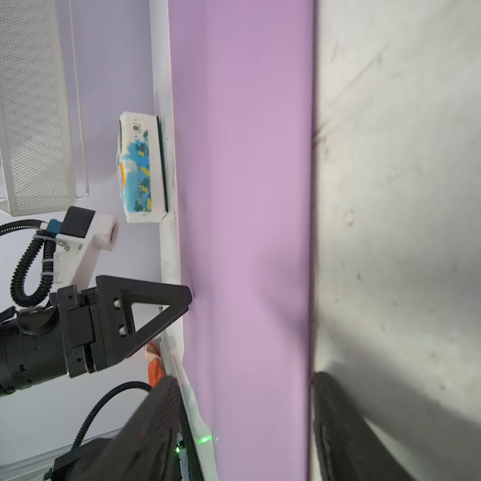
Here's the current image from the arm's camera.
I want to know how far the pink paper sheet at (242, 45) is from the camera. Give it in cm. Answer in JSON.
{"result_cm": 11.7}
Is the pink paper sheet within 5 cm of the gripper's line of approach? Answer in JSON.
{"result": false}
